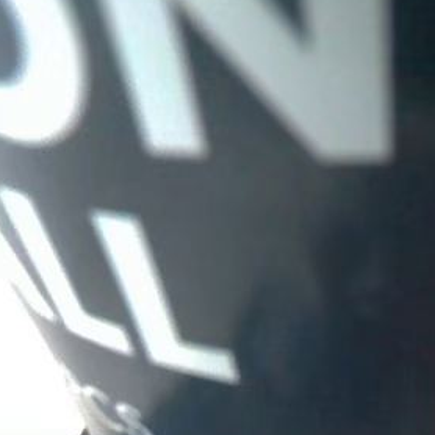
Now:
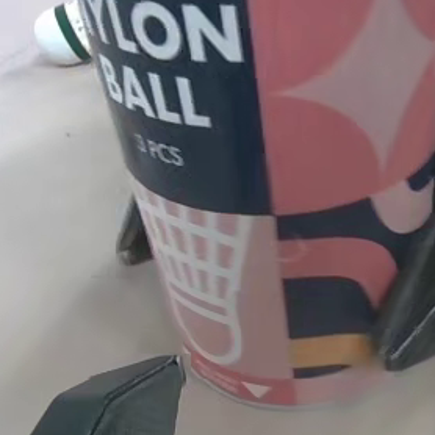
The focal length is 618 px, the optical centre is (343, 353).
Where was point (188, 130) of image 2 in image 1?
moved
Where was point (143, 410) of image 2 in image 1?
on the gripper
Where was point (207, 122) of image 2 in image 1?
moved
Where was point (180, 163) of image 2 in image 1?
moved
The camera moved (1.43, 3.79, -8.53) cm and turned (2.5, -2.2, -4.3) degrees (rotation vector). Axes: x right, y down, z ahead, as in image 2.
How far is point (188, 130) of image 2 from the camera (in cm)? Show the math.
Match in image 1: it moved, so can't triangulate
Estimated depth ≈ 10.4 cm
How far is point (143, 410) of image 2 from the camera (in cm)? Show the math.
Match in image 1: it moves with the camera, so can't triangulate
Estimated depth ≈ 8.2 cm
